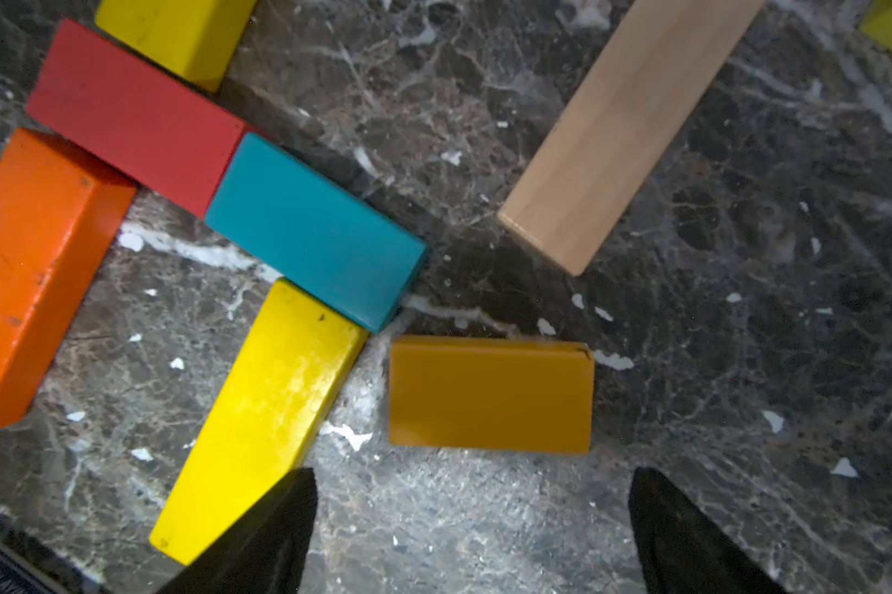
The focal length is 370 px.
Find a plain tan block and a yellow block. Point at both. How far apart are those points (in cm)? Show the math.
Plain tan block: pixel (698, 3), depth ≈ 10.0 cm
Yellow block: pixel (301, 346), depth ≈ 11.0 cm
Difference in the image plane ≈ 14.3 cm
Depth difference = 11.0 − 10.0 = 1.0 cm
Total distance = √(difference in the image plane² + depth difference²) = √(14.3² + 1.0²) = 14.3 cm
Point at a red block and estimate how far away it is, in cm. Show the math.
Location: (104, 99)
Edges: (44, 64), (225, 170)
Span in pixels = √((225 − 44)² + (170 − 64)²) = 210 px
Physical span ≈ 5.9 cm
Distance = focal length × physical span ÷ span in pixels = 370 × 5.9 ÷ 210 = 10.4 cm
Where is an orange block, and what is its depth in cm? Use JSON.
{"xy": [57, 199], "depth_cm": 10.9}
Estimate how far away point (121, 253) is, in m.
0.12
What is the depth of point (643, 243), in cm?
11.9
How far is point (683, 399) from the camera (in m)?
0.12
